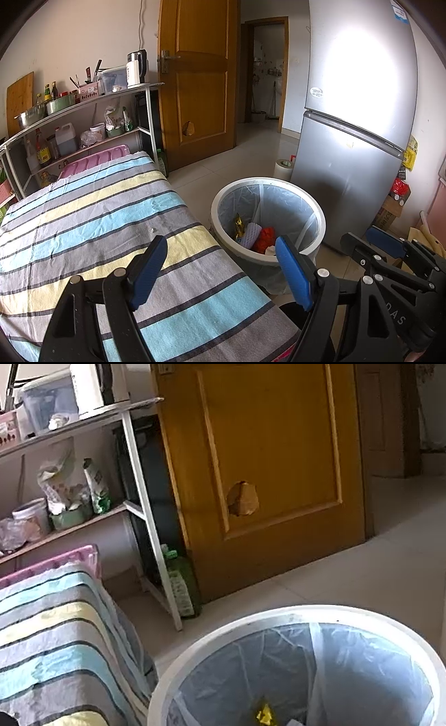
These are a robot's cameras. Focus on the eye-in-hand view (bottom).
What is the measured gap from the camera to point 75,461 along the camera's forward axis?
1369 millimetres

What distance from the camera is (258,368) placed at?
52.97 inches

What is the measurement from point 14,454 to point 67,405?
24.5cm

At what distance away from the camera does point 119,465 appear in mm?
1501

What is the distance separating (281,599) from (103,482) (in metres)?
0.74

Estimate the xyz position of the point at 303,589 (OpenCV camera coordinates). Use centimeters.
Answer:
(27.7, 15.2, 144.3)

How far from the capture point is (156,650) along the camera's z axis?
4.151ft

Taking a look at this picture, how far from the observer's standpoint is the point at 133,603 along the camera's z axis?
1582mm

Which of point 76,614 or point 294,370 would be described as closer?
point 76,614

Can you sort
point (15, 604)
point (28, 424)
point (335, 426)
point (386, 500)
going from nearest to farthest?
point (15, 604) → point (28, 424) → point (335, 426) → point (386, 500)

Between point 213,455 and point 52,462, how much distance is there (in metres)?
0.51

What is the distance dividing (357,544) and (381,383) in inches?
56.89

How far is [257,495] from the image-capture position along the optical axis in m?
1.47

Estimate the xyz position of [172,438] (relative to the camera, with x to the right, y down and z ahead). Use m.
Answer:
(-0.161, -0.340, 1.299)

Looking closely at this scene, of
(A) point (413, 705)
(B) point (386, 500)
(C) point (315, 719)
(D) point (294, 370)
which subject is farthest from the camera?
(B) point (386, 500)

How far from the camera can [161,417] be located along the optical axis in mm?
1269

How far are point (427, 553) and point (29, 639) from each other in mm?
1551

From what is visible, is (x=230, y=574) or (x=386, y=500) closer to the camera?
(x=230, y=574)

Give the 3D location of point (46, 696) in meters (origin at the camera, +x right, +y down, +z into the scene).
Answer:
(-0.143, 0.109, 0.299)

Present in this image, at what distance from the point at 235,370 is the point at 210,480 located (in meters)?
0.38

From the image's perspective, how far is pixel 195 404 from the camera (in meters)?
1.30

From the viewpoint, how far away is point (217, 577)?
57.84 inches

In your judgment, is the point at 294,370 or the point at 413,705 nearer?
the point at 413,705
